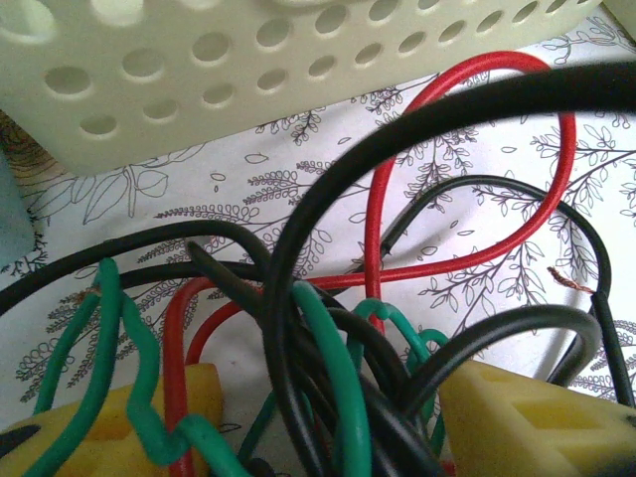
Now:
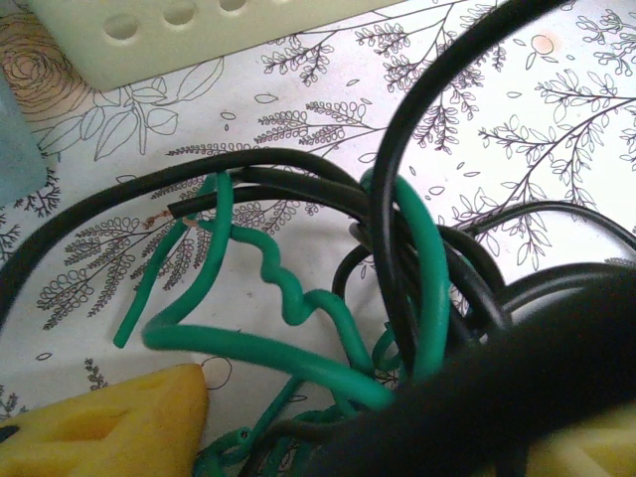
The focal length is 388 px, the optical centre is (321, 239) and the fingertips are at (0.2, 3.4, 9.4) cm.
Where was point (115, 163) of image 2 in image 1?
[103, 226]
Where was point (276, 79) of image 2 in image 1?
[267, 139]
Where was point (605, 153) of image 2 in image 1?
[605, 208]
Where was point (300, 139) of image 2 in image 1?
[290, 199]
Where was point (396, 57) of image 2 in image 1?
[388, 114]
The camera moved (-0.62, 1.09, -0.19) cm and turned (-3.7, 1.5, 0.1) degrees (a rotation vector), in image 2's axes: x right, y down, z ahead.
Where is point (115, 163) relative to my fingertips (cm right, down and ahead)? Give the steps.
Match in image 1: (103, 226)
Lens distortion: small
Corrected for the turn = (103, 226) rotated by (3.7, -1.5, -0.1) degrees = (88, 201)
Shift in y = 201 - 163 = 38 px
Pixels from centre = 201 - 239 = -38 px
Depth = (focal length * move down - pixels from centre * move ahead) / shift = (388 * 1.09 - (-38) * (-0.19)) / 38 = (422.92 - 7.22) / 38 = 415.7 / 38 = 10.9 cm
Right of the camera = (x - centre x) * depth / focal length = (115 - 321) * 10.9 / 388 = -5.8 cm
Down from the camera = (y - centre y) * depth / focal length = (163 - 239) * 10.9 / 388 = -2.1 cm
Offset = (right, down, depth) - fingertips = (-5.8, -2.1, 10.9) - (0.2, 3.4, 9.4) = (-6.0, -5.5, 1.5) cm
Would the fingertips close on that exact spot? no
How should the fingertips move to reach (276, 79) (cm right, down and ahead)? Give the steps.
Match in image 1: (267, 139)
Lens distortion: small
Corrected for the turn = (267, 139) rotated by (3.7, -1.5, -0.1) degrees = (255, 111)
Shift in y = 111 - 79 = 32 px
Pixels from centre = 111 - 239 = -128 px
Depth = (focal length * move down - pixels from centre * move ahead) / shift = (388 * 1.09 - (-128) * (-0.19)) / 32 = (422.92 - 24.32) / 32 = 398.6 / 32 = 12.5 cm
Right of the camera = (x - centre x) * depth / focal length = (276 - 321) * 12.5 / 388 = -1.4 cm
Down from the camera = (y - centre y) * depth / focal length = (79 - 239) * 12.5 / 388 = -5.2 cm
Offset = (right, down, depth) - fingertips = (-1.4, -5.2, 12.5) - (0.2, 3.4, 9.4) = (-1.6, -8.6, 3.1) cm
Would the fingertips close on that exact spot? no
